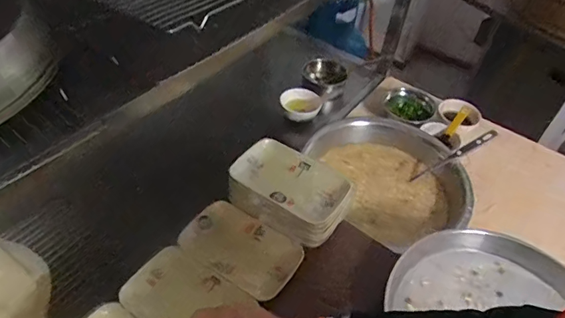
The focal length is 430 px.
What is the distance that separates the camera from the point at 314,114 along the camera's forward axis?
113.6 centimetres

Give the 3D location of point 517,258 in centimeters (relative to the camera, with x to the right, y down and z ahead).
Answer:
(39.5, 16.7, 72.7)

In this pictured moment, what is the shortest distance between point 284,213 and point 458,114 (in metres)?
0.661

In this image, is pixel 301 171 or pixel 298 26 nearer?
pixel 301 171

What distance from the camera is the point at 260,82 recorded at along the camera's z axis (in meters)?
1.082

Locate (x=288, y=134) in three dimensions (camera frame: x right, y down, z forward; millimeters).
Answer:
(15, -63, 1129)

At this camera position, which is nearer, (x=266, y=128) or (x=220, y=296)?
(x=220, y=296)

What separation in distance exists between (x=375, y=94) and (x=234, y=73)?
49.3 centimetres

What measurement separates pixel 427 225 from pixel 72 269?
704 millimetres

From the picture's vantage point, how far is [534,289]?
70.4cm

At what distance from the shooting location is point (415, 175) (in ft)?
3.212

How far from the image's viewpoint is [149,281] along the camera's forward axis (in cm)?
65.3

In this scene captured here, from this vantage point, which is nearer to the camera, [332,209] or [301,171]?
[332,209]

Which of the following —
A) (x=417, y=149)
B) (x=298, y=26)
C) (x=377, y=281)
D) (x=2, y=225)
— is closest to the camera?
(x=377, y=281)

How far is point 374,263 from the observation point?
0.721 m

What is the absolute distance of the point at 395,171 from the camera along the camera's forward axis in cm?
98.7

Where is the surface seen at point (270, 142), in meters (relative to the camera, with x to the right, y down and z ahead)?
(-0.022, -0.030, 0.763)

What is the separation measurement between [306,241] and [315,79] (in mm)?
686

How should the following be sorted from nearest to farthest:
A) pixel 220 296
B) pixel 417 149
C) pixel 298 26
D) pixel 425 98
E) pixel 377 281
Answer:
pixel 220 296
pixel 377 281
pixel 417 149
pixel 425 98
pixel 298 26

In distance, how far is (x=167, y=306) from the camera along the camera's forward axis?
0.616 meters

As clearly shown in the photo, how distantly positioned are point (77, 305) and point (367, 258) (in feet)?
1.714

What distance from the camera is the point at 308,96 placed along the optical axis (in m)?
1.165
